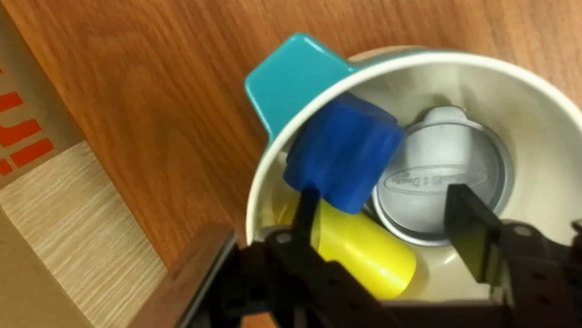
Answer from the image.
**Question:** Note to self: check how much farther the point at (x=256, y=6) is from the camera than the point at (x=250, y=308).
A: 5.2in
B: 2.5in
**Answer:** B

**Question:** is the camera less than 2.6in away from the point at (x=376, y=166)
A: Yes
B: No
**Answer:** B

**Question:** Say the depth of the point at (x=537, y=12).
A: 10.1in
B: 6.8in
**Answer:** B

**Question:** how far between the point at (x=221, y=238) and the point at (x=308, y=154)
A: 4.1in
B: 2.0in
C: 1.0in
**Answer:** B

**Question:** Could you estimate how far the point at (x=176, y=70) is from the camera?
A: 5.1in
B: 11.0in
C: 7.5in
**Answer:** C

